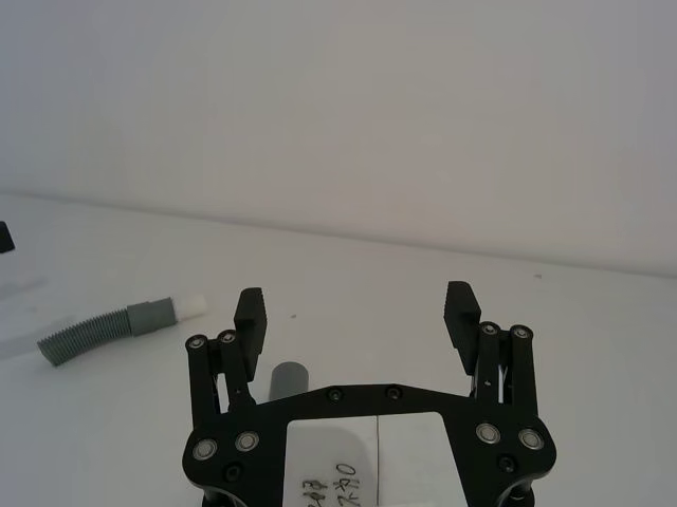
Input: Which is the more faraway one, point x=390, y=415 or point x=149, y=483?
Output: Point x=149, y=483.
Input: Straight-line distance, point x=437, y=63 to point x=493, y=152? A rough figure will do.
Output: About 111 mm.
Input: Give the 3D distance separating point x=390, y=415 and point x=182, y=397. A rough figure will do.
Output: About 268 mm.
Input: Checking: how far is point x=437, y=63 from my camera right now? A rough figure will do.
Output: About 408 mm.
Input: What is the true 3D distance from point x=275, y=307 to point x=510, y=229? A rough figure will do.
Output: About 288 mm.
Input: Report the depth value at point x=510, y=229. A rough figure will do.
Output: About 492 mm.
